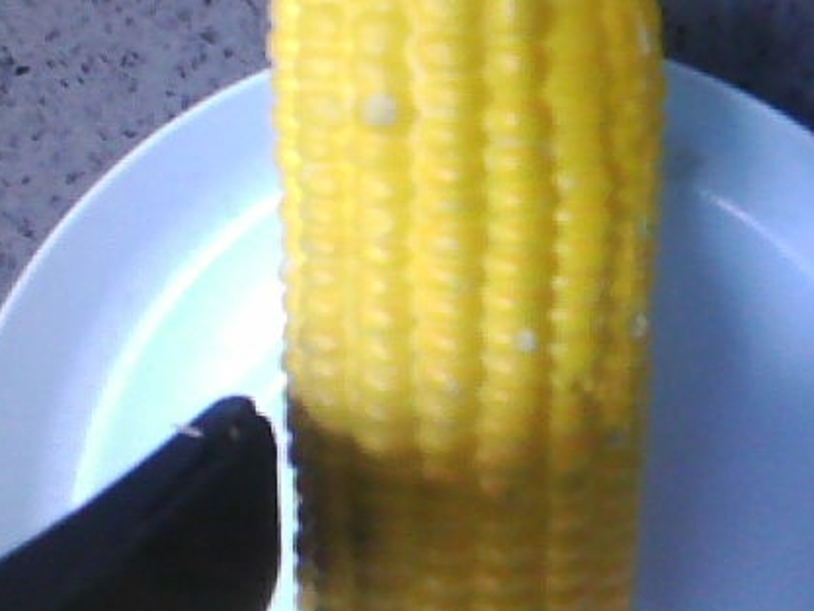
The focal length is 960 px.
**If I add a logo on one half, which half keeps it off the part of the plate at <143, 315>, left or right? Format: JSON**
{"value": "right"}

**If the plate at <143, 315> were dragged vertically to the bottom of the photo, would the bottom-right quarter contain it? Format: JSON**
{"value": "no"}

